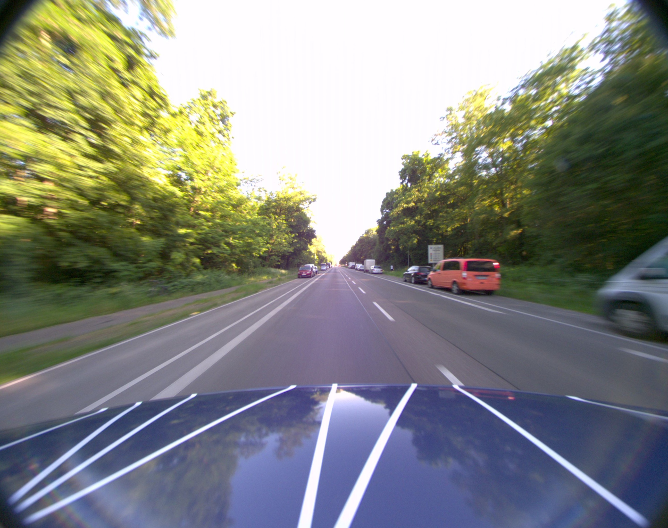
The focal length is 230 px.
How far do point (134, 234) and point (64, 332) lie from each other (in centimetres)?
745

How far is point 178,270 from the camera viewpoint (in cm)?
1541

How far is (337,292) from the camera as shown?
13.6m

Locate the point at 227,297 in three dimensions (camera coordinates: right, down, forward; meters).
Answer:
(-6.23, 1.80, 13.52)

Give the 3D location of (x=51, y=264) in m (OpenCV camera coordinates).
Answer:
(-13.59, -0.11, 11.22)

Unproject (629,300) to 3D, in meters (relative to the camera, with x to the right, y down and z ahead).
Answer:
(6.10, 0.70, 4.87)

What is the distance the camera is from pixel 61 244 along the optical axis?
458 inches

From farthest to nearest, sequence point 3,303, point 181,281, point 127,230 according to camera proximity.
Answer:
point 181,281 > point 127,230 > point 3,303

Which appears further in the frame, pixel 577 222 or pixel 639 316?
pixel 577 222

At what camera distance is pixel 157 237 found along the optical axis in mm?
14349

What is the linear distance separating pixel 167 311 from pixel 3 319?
3.90 meters

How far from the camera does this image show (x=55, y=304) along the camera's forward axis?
8708mm

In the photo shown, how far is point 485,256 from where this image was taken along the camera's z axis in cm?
2709

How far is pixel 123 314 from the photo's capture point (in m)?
9.42

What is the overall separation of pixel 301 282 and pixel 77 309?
15.9 metres

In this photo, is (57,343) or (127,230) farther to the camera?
(127,230)

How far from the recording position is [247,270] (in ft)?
95.4

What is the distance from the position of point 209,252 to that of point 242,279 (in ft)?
13.8

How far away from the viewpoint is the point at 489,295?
11722mm

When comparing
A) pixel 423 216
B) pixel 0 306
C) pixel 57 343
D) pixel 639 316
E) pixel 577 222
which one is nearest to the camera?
pixel 639 316

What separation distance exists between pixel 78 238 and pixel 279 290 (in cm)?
987

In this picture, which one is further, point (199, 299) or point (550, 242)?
point (550, 242)

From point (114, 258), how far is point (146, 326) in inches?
288
